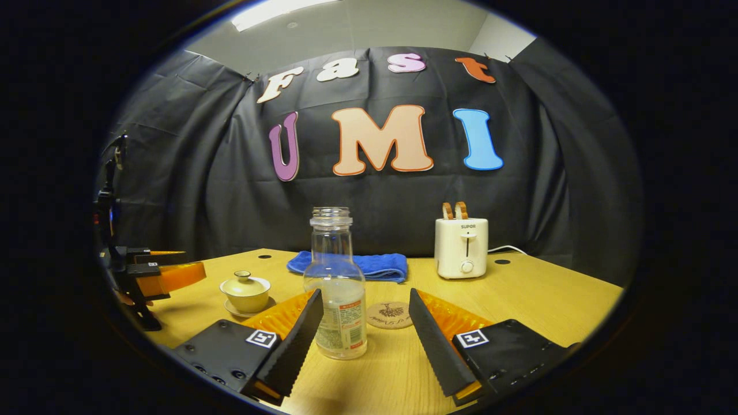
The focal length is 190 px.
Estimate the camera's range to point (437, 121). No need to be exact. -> Approximately 51 cm.
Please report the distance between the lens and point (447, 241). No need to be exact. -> I'd estimate 35 cm.
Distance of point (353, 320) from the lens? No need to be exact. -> Approximately 13 cm.
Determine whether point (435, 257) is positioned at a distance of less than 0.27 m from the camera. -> No.
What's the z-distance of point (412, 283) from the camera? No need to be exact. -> Point (412, 283) sits about 36 cm away.
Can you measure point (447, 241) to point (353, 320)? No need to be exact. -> ~29 cm
